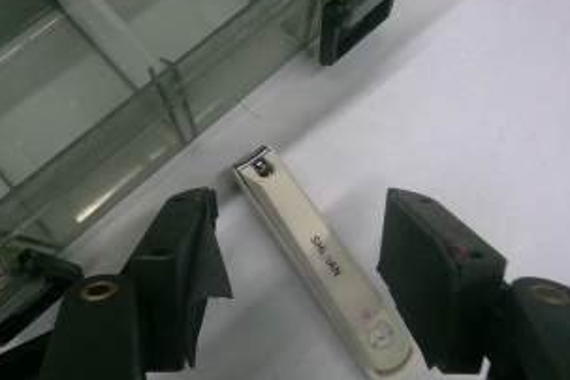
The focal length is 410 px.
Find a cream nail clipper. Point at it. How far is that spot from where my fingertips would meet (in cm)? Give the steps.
Where the fingertips would meet: at (293, 228), depth ≈ 11.4 cm
Cream nail clipper: at (320, 266), depth ≈ 10.4 cm
Ahead = object depth - fingertip depth = 10.4 - 11.4 = -1.0 cm
Right of the fingertips ≈ 0.6 cm
Down from the fingertips ≈ 0.9 cm
Distance = √(ahead² + right² + down²) = √((-1.0)² + 0.6² + 0.9²) = 1.5 cm
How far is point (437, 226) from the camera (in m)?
0.07
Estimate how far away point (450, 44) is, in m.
0.13
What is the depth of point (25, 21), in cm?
12.5
